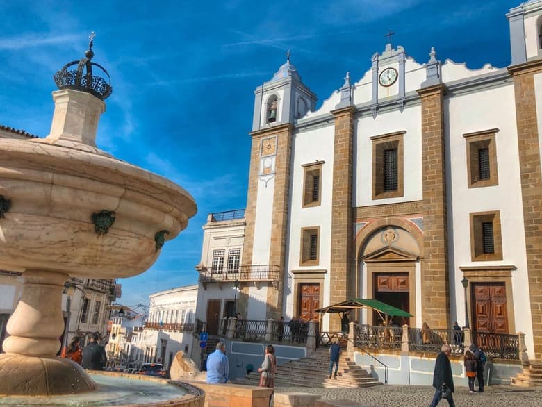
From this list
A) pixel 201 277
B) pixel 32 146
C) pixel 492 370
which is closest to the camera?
pixel 32 146

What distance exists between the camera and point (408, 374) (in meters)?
15.5

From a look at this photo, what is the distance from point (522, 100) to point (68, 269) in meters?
17.8

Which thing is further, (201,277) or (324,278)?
(201,277)

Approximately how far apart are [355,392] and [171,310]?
98.8 feet

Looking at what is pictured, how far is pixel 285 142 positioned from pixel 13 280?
518 inches

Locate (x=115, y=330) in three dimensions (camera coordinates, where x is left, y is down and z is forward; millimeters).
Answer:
(16219, 13318, 52384)

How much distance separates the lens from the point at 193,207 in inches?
209

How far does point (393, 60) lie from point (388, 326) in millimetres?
11698

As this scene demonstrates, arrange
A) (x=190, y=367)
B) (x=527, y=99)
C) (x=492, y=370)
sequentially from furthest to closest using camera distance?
(x=527, y=99)
(x=492, y=370)
(x=190, y=367)

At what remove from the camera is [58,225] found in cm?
427

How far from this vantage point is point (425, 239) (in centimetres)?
1880

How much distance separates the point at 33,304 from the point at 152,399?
4.58ft

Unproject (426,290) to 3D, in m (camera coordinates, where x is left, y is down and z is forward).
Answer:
(-5.74, 3.22, 18.26)

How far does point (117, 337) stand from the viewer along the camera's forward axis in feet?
167

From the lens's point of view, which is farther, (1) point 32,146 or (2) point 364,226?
(2) point 364,226

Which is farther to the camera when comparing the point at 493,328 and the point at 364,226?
the point at 364,226

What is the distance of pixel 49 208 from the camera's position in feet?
14.0

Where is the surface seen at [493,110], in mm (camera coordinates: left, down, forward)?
(-8533, -3580, 18765)

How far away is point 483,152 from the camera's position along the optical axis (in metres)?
19.1

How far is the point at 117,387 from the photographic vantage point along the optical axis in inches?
212

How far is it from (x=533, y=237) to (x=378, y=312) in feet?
20.6

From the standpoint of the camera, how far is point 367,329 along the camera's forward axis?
17810 millimetres
